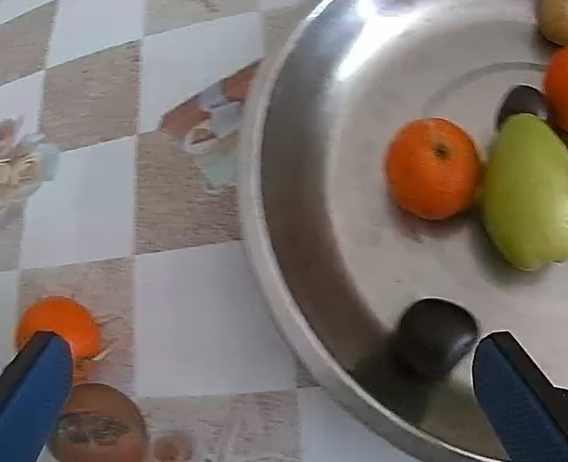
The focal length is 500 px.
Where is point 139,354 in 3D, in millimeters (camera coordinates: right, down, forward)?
(-59, 52, 196)

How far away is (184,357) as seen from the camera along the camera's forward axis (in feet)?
0.630

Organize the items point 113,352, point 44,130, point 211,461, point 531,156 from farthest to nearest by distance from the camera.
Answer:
point 44,130 → point 113,352 → point 211,461 → point 531,156

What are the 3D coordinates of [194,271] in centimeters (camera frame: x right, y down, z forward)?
(-3.7, 1.7, 20.4)

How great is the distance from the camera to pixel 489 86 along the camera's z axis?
0.203 m

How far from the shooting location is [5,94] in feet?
0.872

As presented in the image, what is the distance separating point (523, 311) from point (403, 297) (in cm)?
4.7

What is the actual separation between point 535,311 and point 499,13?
14.2cm

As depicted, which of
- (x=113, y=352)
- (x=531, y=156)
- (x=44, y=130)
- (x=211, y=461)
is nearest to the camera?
(x=531, y=156)

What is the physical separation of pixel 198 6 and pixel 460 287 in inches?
7.79

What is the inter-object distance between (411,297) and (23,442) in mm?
140

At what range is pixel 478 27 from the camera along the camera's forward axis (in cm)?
21.2

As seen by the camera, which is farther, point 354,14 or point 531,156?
point 354,14

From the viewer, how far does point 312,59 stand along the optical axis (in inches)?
7.81

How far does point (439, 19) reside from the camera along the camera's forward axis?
0.700 ft

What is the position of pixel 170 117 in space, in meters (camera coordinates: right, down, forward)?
(-0.055, -0.054, 0.231)

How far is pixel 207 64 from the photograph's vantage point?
237 millimetres

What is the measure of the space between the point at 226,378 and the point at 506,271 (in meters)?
0.114

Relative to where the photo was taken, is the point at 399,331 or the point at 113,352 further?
the point at 113,352

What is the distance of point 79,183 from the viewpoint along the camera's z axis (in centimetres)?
23.1

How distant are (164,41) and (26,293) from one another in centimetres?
14.9

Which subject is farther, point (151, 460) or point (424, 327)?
point (151, 460)

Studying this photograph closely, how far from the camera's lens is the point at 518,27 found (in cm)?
20.8
